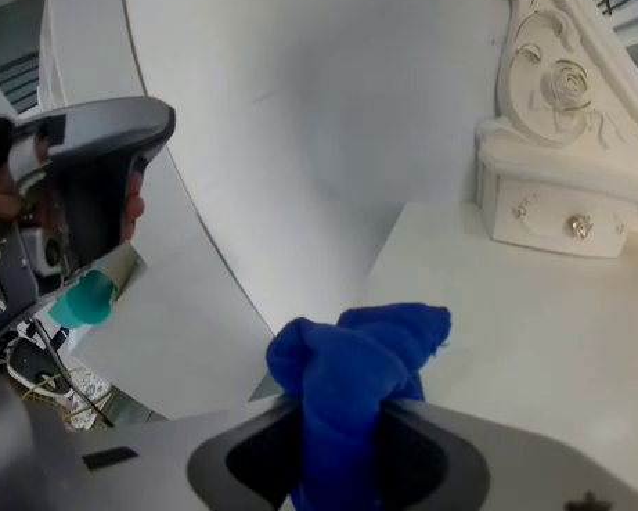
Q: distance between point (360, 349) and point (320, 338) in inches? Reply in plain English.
The real-world distance between point (360, 349) and point (320, 338) is approximately 0.8 inches.
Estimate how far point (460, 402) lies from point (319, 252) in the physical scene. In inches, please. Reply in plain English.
Taking depth into account, point (319, 252) and point (460, 402) are 19.3 inches apart.
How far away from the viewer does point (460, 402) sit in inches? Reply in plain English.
Looking through the camera, point (460, 402) is about 3.3 inches away.
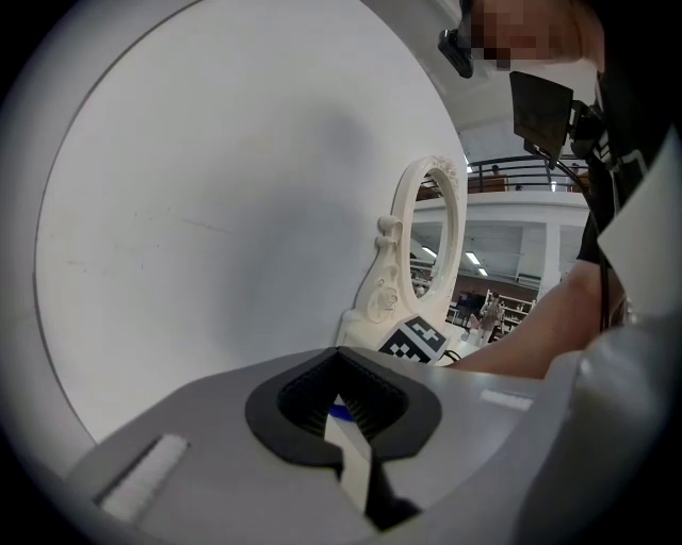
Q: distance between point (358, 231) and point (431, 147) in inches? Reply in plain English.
The real-world distance between point (358, 231) and point (431, 147) is approximately 24.5 inches.
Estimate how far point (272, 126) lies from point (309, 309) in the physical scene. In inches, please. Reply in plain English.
Taking depth into account, point (309, 309) and point (272, 126) are 16.7 inches apart.
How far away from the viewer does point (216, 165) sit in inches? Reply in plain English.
Looking through the camera, point (216, 165) is about 8.9 inches away.
